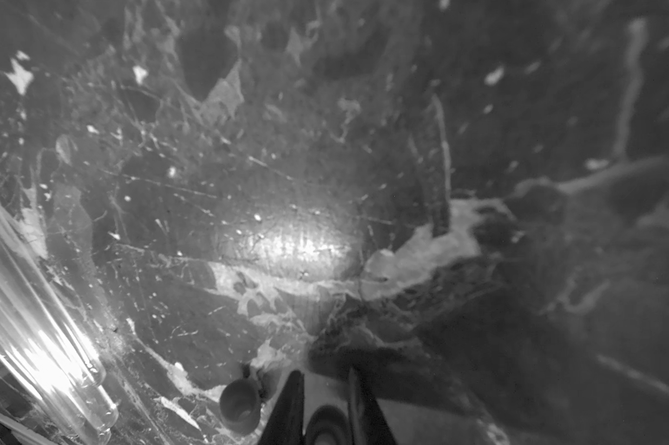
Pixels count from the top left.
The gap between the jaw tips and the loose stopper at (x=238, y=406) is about 1.6 inches.
